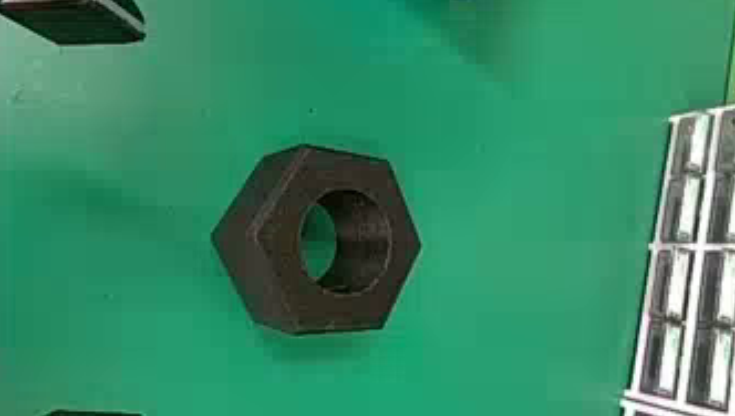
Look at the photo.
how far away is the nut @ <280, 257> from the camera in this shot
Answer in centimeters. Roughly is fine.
approx. 20 centimeters
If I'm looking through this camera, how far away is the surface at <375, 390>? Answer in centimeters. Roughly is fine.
approx. 29 centimeters
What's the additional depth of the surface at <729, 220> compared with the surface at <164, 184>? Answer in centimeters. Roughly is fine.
approx. 23 centimeters
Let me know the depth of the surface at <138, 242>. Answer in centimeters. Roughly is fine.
approx. 22 centimeters
